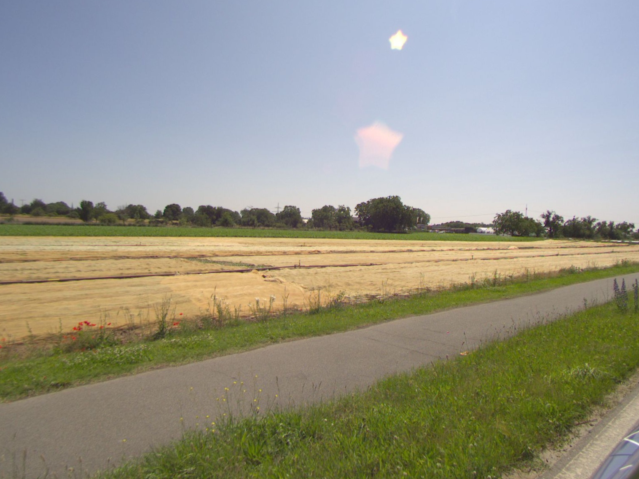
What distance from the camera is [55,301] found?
33.9ft

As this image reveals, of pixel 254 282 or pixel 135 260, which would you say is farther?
pixel 135 260

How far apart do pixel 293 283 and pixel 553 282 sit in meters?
10.0

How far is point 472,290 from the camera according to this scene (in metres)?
13.7

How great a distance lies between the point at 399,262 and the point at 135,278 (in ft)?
52.9

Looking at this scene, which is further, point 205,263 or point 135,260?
point 135,260

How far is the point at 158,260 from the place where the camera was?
23.7m

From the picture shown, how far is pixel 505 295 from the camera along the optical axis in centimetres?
1291

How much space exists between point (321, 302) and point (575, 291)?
8.80 metres

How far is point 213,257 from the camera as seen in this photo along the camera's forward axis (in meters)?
27.2

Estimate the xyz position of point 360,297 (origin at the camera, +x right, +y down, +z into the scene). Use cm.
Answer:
(125, 173, 1308)

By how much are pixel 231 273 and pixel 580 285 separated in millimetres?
13447

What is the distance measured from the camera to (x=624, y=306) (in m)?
8.57

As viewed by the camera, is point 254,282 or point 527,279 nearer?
point 254,282

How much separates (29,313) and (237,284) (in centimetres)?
685

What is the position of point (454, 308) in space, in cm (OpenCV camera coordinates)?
(338, 166, 1073)

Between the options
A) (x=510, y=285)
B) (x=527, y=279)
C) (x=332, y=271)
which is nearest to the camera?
(x=510, y=285)

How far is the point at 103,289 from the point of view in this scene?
1264cm

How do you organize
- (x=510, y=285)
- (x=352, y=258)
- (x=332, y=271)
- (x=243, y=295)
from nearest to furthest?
(x=243, y=295), (x=510, y=285), (x=332, y=271), (x=352, y=258)

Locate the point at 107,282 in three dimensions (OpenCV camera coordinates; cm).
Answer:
(-736, 142, 1424)

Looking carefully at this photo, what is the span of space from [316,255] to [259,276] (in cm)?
1419

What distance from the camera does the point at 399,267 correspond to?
22.7 m

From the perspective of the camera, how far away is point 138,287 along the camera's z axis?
13128mm
